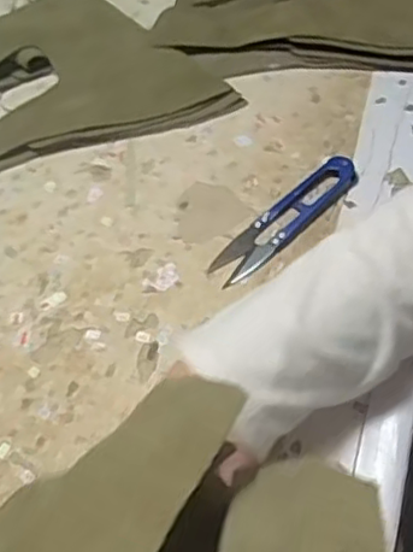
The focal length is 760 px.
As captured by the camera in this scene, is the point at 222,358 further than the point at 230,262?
No

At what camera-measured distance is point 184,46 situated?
19.85 inches

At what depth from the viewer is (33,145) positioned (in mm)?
493

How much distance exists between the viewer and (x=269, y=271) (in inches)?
16.84

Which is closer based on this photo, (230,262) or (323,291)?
(323,291)

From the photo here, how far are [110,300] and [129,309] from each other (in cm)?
1.3

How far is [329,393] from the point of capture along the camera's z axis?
0.348m

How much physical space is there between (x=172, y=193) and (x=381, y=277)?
16.3 cm

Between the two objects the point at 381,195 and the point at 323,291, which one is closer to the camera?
the point at 323,291

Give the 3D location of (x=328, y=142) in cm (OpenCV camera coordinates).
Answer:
(7.5, -8.2, 46.1)

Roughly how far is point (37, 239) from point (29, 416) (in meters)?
0.109

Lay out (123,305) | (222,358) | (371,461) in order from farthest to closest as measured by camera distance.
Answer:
1. (123,305)
2. (371,461)
3. (222,358)

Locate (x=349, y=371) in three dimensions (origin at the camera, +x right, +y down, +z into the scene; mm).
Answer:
(67, 45, 350)

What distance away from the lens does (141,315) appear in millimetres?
430

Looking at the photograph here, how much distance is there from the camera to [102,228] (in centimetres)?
46.3

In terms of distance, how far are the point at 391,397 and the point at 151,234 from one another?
0.169m

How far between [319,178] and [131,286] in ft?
0.413

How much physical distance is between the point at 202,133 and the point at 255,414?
0.214m

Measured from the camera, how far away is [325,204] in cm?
43.9

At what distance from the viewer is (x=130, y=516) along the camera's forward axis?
203 mm

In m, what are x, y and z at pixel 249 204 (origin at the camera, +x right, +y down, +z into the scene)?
(0.026, -0.043, 0.452)

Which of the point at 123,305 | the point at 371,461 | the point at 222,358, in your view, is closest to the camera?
the point at 222,358

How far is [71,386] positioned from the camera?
1.366 feet
